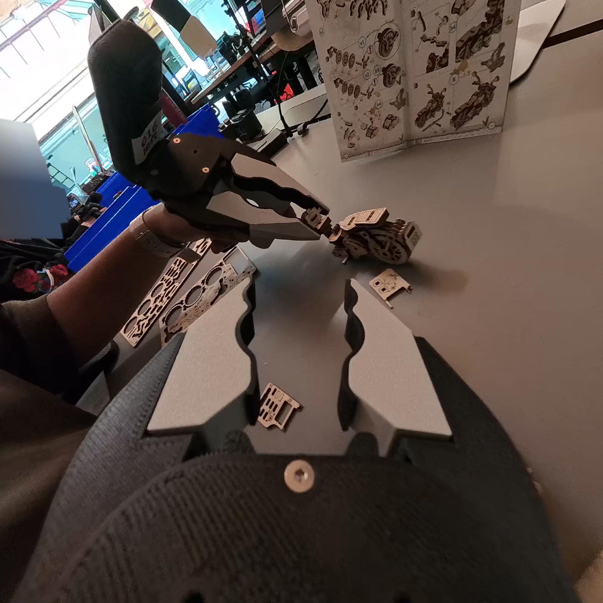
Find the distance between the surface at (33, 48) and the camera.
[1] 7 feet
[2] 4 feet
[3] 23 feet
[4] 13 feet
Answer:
[4]
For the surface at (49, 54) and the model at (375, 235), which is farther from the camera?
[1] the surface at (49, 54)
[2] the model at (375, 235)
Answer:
[1]
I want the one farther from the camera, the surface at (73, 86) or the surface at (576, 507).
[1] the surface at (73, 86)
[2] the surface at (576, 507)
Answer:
[1]
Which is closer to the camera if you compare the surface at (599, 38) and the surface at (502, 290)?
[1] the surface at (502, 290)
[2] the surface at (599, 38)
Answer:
[1]
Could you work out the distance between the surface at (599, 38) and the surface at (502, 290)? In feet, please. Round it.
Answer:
1 foot
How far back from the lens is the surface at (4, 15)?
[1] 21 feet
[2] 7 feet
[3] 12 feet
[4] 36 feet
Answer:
[3]
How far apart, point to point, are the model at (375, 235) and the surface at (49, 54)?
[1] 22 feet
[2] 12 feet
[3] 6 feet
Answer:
[1]
